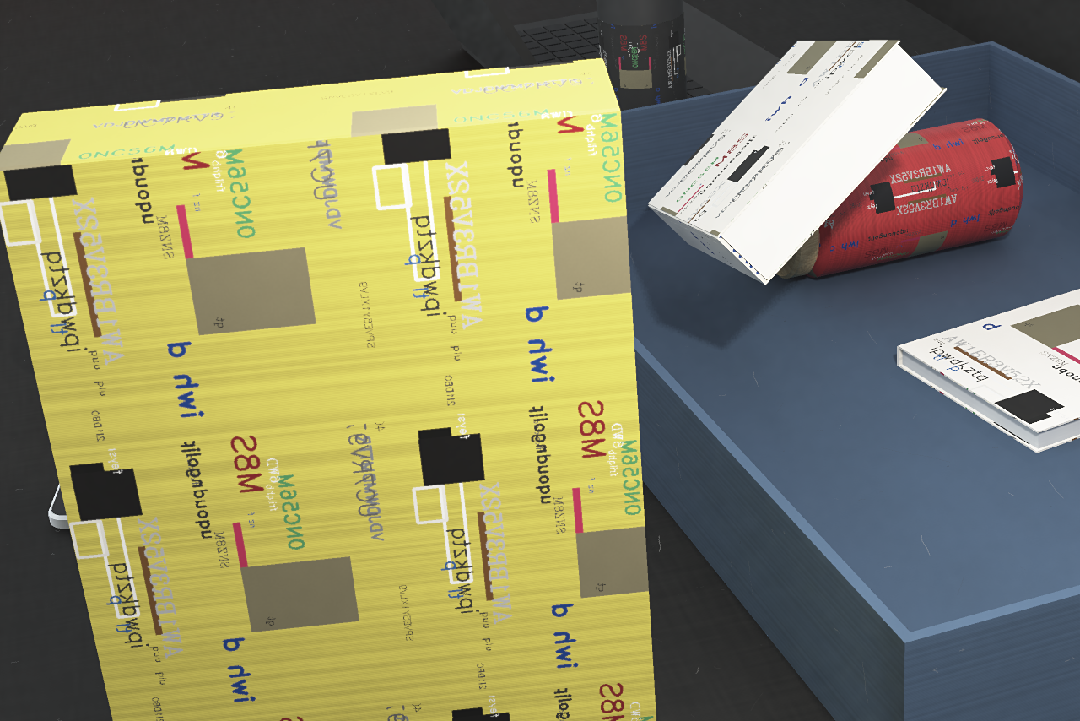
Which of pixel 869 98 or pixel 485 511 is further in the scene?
pixel 869 98

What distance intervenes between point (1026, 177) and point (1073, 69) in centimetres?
52.0

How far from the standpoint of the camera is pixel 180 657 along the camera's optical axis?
623 mm

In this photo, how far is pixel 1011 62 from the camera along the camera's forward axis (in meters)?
1.260

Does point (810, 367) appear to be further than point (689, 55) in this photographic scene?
No

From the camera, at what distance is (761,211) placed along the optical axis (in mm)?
928

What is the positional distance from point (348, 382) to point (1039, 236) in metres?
0.694

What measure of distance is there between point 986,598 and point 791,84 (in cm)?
35.1

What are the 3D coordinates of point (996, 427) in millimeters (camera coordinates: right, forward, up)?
(236, 948, -35)

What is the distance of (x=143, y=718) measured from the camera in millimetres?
633

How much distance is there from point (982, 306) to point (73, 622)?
21.55 inches

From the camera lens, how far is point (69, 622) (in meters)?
0.859

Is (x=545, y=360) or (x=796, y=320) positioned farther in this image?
(x=796, y=320)

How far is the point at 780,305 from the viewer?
109.9cm

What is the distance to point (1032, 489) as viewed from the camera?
0.893m

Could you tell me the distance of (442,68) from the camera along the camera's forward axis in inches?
61.91

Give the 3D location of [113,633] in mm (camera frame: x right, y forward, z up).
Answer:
(-143, 617, -92)

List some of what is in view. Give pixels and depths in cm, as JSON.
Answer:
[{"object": "book", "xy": [795, 151], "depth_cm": 92.4}]
